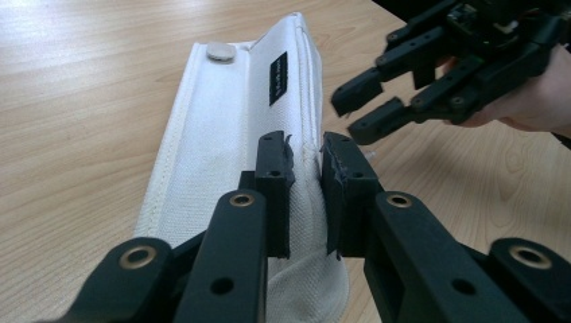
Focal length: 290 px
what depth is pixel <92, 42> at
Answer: 10.1 in.
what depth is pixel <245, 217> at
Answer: 2.8 in.
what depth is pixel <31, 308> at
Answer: 5.3 in.
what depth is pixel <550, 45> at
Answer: 6.5 in.
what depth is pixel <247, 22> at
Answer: 14.1 in.
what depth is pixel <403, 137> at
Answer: 11.9 in.
